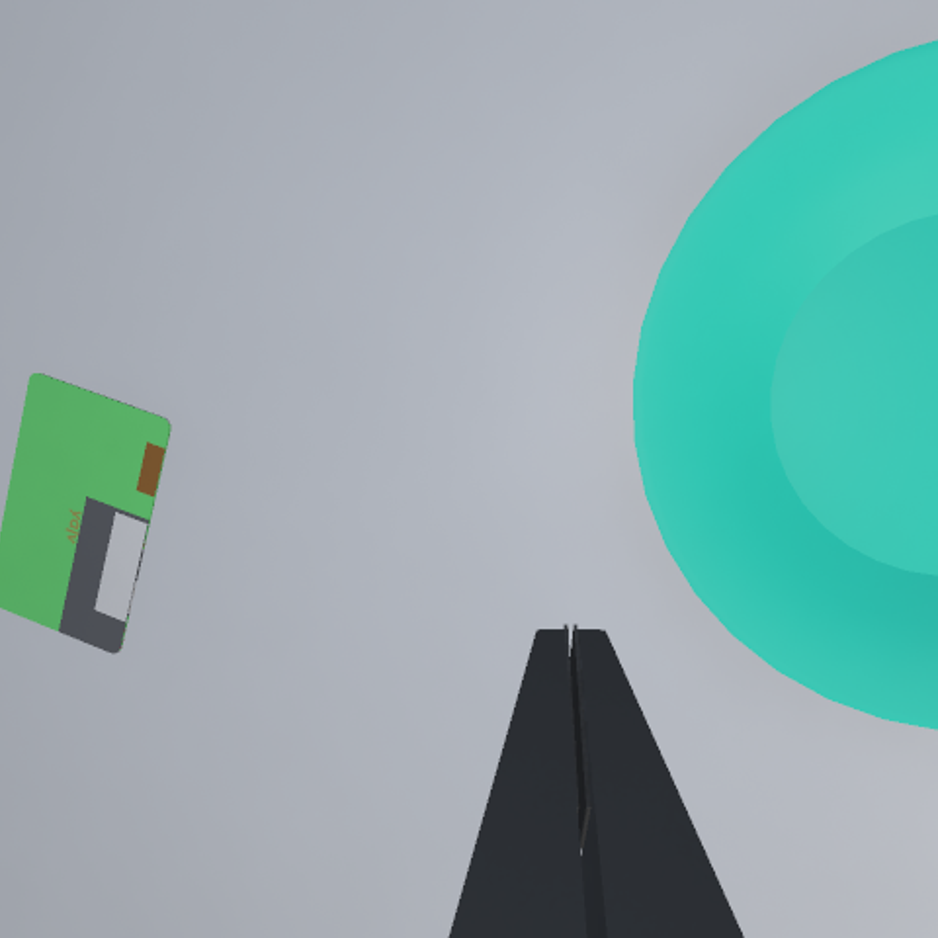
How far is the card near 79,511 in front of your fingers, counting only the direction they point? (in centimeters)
The card near 79,511: 10.9 cm.
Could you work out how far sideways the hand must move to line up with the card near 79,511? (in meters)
Probably 0.159 m left.
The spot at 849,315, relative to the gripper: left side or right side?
Looks like right.
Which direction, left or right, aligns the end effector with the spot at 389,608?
My answer: left.
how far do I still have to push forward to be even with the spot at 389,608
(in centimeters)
7.7 cm more.
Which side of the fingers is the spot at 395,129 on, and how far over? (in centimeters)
For the spot at 395,129: 4.4 cm left.
